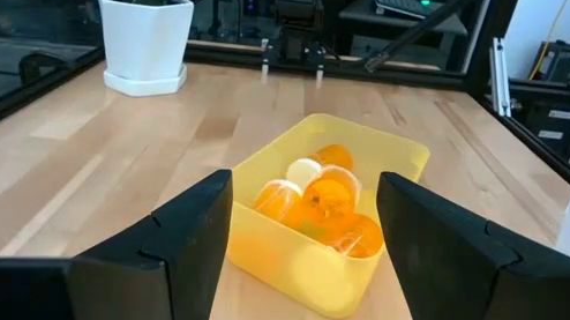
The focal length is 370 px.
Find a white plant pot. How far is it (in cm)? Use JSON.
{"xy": [145, 29], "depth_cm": 52.9}
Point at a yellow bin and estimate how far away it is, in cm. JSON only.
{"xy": [320, 276], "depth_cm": 24.5}
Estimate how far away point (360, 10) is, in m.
1.127
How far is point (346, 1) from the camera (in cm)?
113.3
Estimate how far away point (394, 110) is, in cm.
62.8
